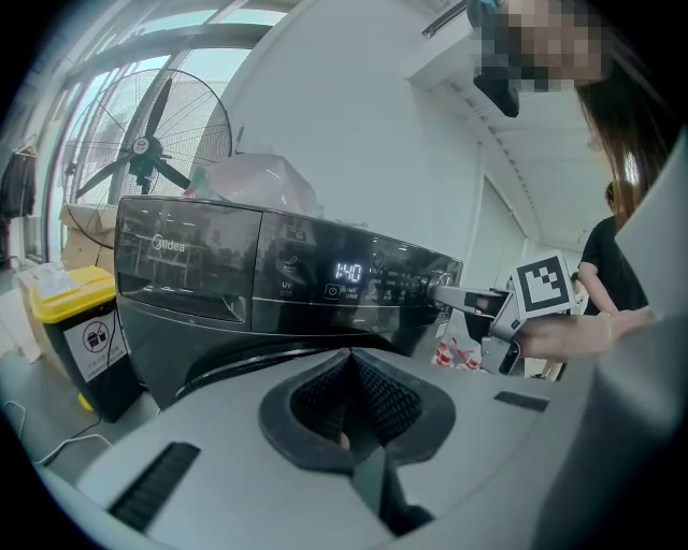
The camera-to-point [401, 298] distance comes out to 9 inches.
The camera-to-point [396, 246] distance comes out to 8 inches.
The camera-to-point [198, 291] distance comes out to 5 inches.
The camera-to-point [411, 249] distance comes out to 9 inches.
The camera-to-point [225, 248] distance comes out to 5 inches.
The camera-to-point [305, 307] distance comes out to 7 inches.
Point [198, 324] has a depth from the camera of 5 inches.
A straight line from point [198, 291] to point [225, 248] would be 2 inches long.
